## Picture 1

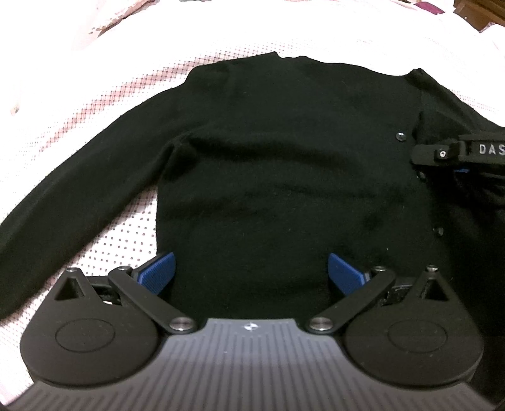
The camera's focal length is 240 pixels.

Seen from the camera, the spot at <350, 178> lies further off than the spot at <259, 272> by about 3 cm.
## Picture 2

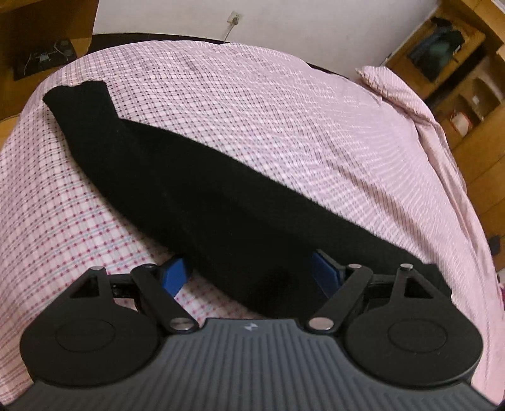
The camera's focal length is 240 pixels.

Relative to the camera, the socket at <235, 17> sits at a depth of 122 cm.
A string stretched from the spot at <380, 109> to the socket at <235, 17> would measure 118 cm.
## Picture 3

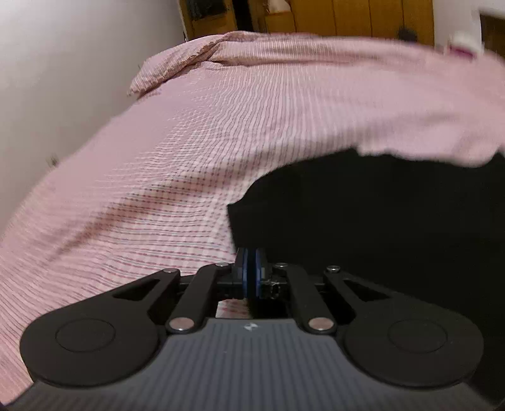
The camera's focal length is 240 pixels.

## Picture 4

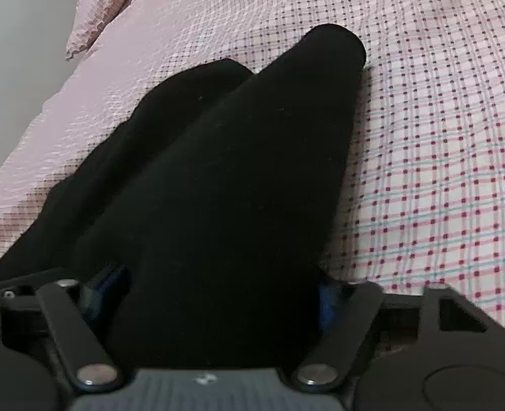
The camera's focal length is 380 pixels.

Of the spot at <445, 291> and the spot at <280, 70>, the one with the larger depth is the spot at <280, 70>.
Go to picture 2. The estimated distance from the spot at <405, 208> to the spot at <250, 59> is 36 cm.
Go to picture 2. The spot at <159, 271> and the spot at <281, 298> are 8 cm apart.
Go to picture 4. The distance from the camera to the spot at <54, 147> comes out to 44 cm.
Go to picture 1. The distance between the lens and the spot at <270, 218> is 15 cm.
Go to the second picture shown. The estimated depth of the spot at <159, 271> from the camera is 10 cm.
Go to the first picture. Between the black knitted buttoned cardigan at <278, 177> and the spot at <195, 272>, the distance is 9 cm.
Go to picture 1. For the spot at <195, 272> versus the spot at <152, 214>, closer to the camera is the spot at <195, 272>.
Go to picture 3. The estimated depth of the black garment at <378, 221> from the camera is 17 cm.
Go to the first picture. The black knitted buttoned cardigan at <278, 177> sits 17 cm from the camera.
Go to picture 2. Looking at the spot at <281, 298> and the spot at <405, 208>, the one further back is the spot at <405, 208>.
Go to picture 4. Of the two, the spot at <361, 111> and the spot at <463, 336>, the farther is the spot at <361, 111>.
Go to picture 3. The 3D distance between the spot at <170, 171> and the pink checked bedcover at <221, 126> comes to 12 cm.
